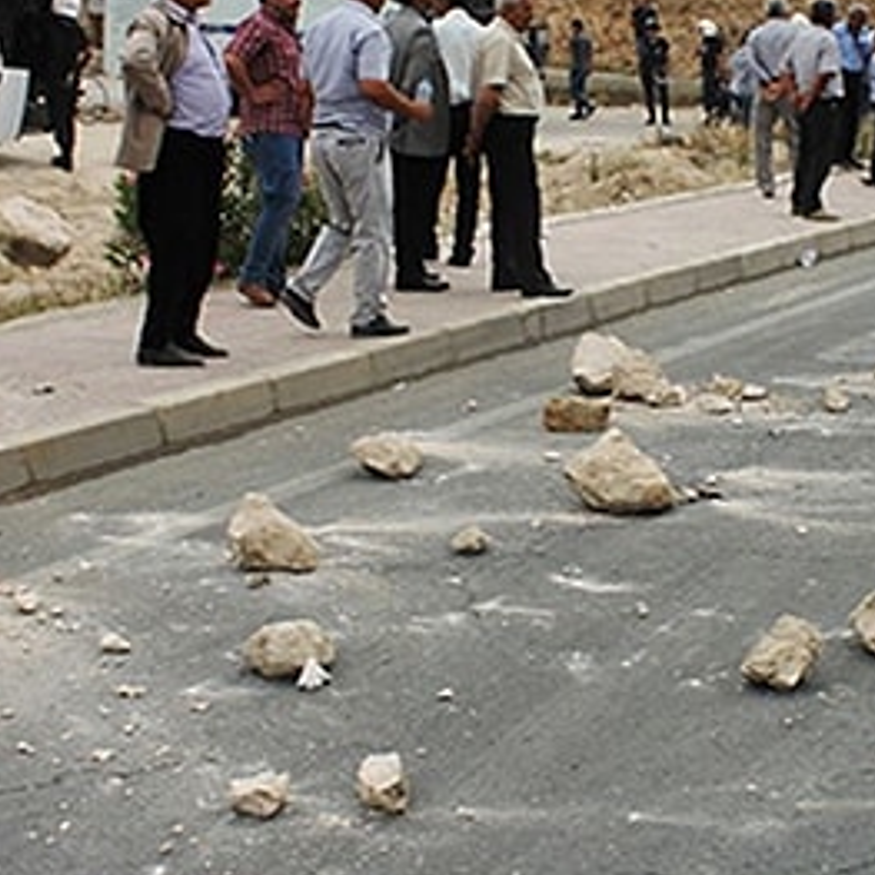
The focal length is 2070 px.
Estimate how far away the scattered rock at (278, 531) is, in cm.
639.1
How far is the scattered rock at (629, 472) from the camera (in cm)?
714.5
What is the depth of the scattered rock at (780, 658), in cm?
528.5
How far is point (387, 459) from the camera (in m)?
7.789
